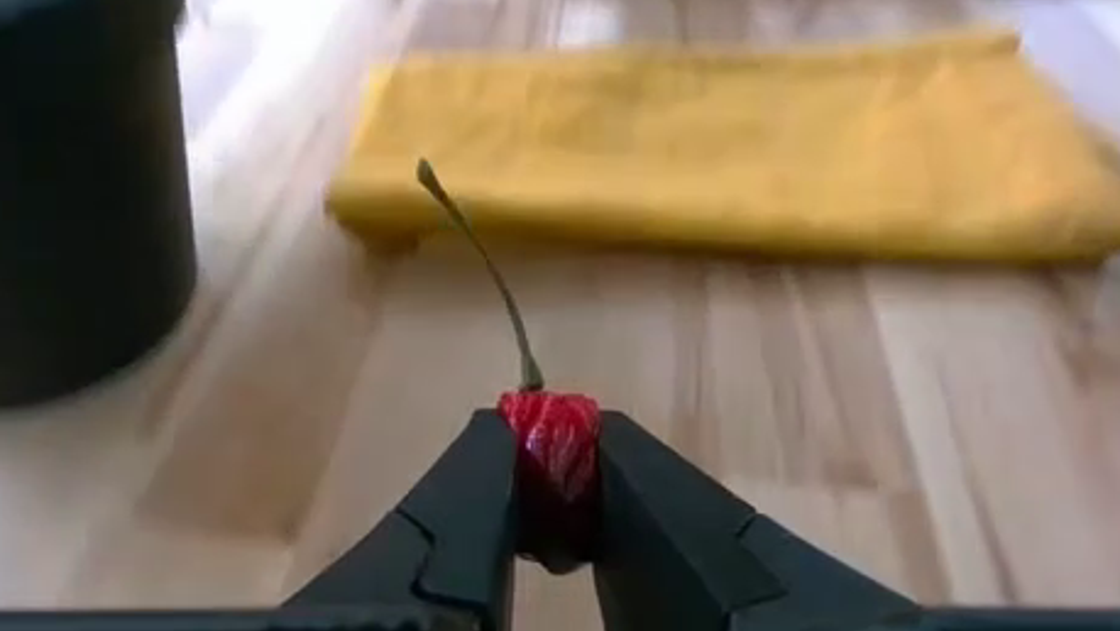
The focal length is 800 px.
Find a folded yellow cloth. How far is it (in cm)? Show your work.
Position in the image: (732, 145)
Endpoints: (352, 132), (1115, 150)
Size in pixels = sqrt((1115 - 352)^2 + (150 - 132)^2) = 763 px
Physical size: about 23.5 cm
Depth = focal length * physical size / size in pixels = 800 * 23.5 / 763 = 24.6 cm
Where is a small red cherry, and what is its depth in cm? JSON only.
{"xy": [556, 436], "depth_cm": 9.9}
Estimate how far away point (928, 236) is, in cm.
22.2
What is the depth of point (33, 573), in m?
0.162
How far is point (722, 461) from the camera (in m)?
0.179
